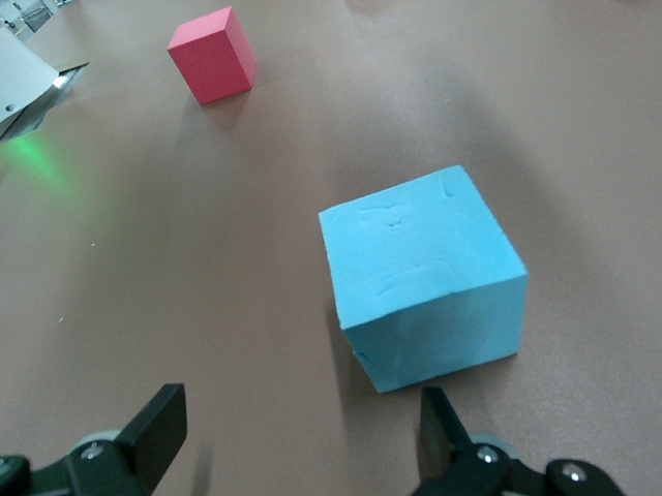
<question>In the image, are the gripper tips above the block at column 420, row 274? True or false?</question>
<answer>False.</answer>
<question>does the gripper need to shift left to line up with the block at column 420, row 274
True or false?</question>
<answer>False.</answer>
